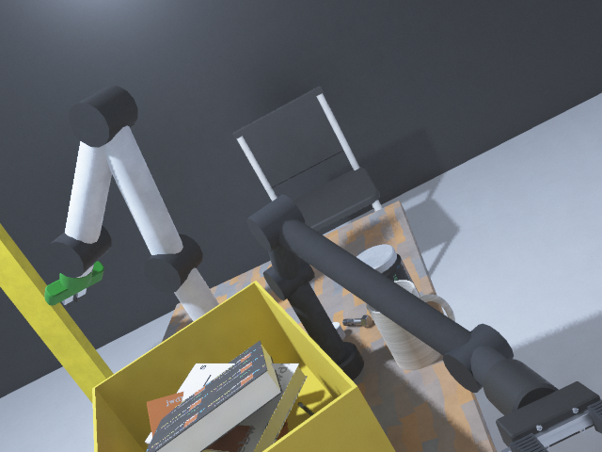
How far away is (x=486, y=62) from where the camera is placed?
3.22 m

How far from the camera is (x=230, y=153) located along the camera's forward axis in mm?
3302

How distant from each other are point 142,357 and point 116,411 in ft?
0.31

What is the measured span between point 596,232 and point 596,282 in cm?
31.3

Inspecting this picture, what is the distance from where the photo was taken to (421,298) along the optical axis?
864 mm

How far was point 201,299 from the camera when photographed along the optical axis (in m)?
1.24

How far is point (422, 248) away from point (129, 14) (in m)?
1.82

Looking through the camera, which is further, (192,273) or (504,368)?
(192,273)

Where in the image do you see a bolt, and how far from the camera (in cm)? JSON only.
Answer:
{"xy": [358, 321], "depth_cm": 104.9}

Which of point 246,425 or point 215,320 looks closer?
point 246,425

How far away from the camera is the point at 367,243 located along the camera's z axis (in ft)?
4.38

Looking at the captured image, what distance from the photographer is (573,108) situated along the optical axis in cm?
331.3

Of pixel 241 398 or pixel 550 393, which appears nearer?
pixel 550 393

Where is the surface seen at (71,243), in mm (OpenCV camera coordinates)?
(-430, 33, 1156)

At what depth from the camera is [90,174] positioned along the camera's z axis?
3.655 ft

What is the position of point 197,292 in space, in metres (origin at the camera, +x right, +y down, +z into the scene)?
(-0.208, 0.133, 1.230)

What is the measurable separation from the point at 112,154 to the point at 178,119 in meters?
2.19

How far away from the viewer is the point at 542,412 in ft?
1.73
